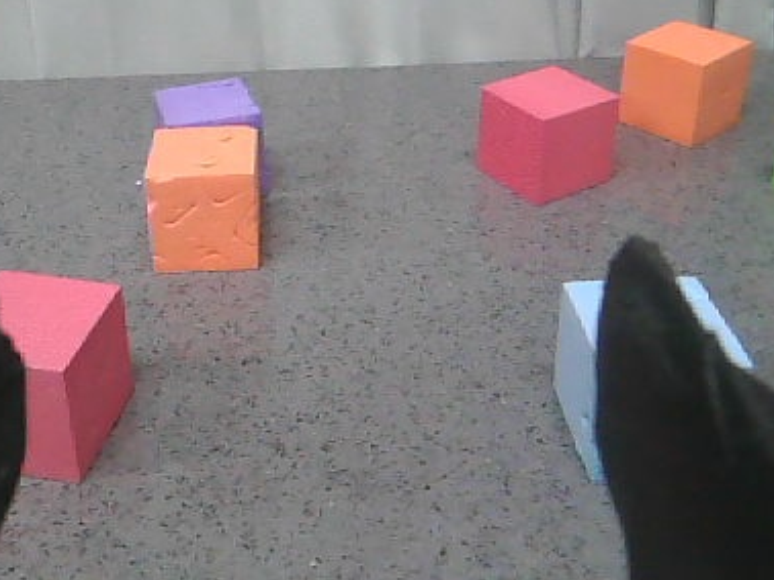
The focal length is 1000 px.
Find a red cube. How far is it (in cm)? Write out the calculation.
Position in the image: (547, 126)
Edges: (479, 130), (616, 139)
Size in the image = √((616 − 479)² + (139 − 130)²) = 137 px
True size ≈ 8.5 cm
Distance = focal length × true size ÷ size in the image = 1000 × 8.5 ÷ 137 = 62.0 cm
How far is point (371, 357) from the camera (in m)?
0.499
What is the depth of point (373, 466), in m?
0.435
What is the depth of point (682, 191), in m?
0.633
